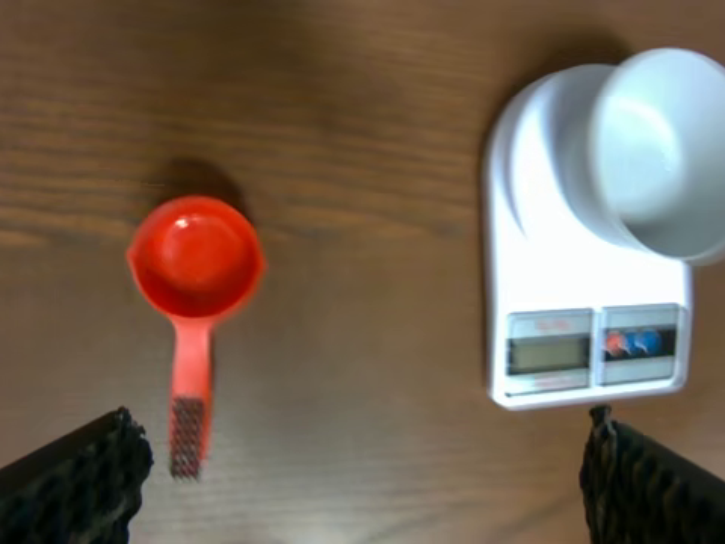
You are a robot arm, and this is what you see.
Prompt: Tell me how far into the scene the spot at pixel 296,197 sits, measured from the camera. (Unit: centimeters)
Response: about 29.9 centimeters

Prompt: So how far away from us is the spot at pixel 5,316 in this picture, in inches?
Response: about 10.2 inches

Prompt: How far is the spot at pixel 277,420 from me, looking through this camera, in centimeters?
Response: about 29.3 centimeters

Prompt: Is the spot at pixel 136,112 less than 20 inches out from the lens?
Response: yes

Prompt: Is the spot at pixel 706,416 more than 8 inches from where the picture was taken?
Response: yes

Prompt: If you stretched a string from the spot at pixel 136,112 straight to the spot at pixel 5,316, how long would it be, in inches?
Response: about 5.1 inches

